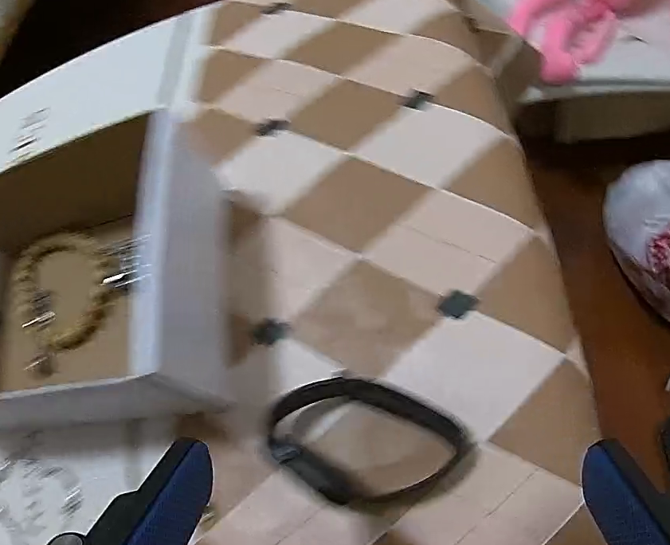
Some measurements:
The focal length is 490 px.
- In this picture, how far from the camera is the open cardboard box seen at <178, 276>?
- 7.2 inches or so.
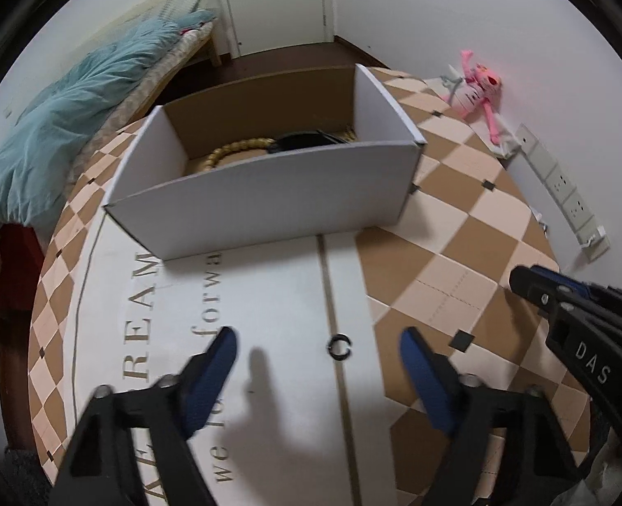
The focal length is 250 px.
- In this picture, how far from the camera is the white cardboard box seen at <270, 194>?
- 5.1 inches or so.
